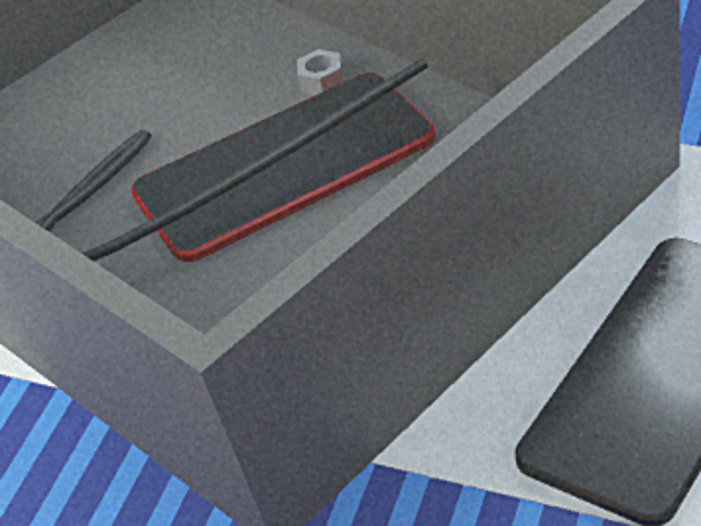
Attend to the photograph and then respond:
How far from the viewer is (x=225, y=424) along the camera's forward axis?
1.642 ft

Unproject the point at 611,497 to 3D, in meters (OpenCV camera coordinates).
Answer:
(0.109, 0.098, 0.537)

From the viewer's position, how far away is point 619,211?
65.7cm

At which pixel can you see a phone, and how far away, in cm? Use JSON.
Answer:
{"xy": [660, 381], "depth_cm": 57.6}

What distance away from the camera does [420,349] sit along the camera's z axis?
576mm

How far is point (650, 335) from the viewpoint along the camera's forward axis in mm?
595

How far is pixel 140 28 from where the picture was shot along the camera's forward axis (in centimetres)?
86.5

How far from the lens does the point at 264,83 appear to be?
0.799 metres

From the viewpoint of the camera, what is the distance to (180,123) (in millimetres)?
786

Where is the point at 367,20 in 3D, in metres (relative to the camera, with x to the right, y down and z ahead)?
(0.011, -0.146, 0.797)

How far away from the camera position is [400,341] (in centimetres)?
56.3
